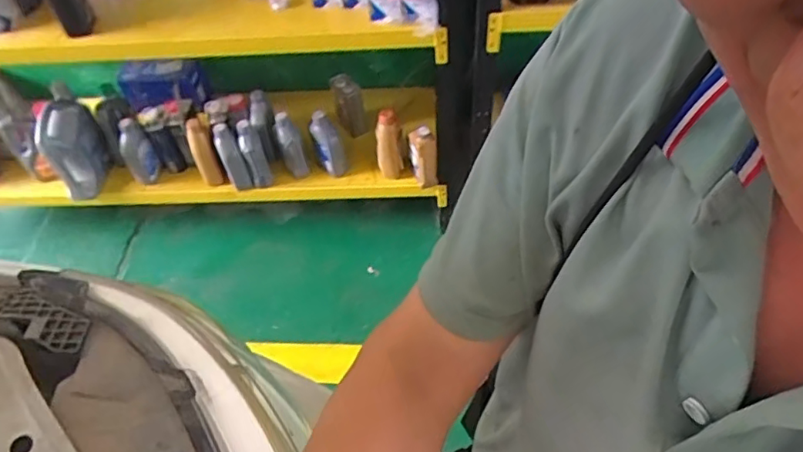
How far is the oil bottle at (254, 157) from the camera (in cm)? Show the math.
Endpoints: (241, 120), (265, 187)
Real span ~ 22.8 cm
Span in pixels = sqrt((265 - 241)**2 + (187 - 120)**2) = 71 px
Focal length ~ 570 px
Distance = focal length * real span / span in pixels = 570 * 22.8 / 71 = 183.0 cm
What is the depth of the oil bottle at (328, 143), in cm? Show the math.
Endpoints: (316, 111), (340, 176)
Real span ~ 22.0 cm
Span in pixels = sqrt((340 - 316)**2 + (176 - 111)**2) = 69 px
Distance = focal length * real span / span in pixels = 570 * 22.0 / 69 = 181.7 cm
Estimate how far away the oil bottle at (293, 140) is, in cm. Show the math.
Endpoints: (280, 111), (301, 178)
Real span ~ 22.8 cm
Span in pixels = sqrt((301 - 280)**2 + (178 - 111)**2) = 70 px
Distance = focal length * real span / span in pixels = 570 * 22.8 / 70 = 185.7 cm
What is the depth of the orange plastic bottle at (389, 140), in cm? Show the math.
Endpoints: (385, 109), (392, 179)
Real span ~ 21.5 cm
Span in pixels = sqrt((392 - 385)**2 + (179 - 109)**2) = 70 px
Distance = focal length * real span / span in pixels = 570 * 21.5 / 70 = 175.1 cm
